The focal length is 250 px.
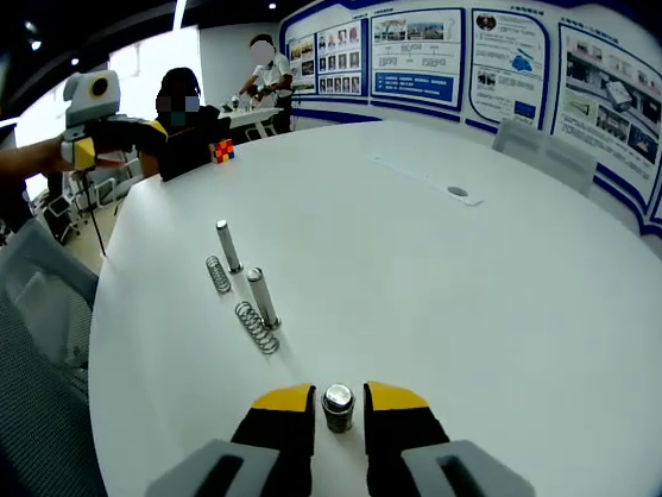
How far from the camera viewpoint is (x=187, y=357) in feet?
0.559

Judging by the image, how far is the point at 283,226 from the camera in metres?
0.323

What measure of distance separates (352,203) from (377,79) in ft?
9.135

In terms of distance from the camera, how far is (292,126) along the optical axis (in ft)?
14.153

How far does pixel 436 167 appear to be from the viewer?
51.8 centimetres

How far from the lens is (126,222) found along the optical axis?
395 millimetres

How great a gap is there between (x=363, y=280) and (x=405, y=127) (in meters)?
0.935

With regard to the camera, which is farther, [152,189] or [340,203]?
[152,189]

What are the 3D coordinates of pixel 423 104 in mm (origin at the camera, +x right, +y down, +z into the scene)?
(886, -1440, 2057)

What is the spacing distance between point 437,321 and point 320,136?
2.444 ft

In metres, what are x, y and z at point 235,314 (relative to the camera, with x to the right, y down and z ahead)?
(-0.085, 0.057, 0.207)

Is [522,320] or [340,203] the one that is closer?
[522,320]

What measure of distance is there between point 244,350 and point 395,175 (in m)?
0.407

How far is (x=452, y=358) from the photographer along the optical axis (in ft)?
0.534

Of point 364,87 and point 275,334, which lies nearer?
point 275,334

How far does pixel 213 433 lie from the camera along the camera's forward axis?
122 millimetres

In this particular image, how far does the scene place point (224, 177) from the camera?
50.9cm
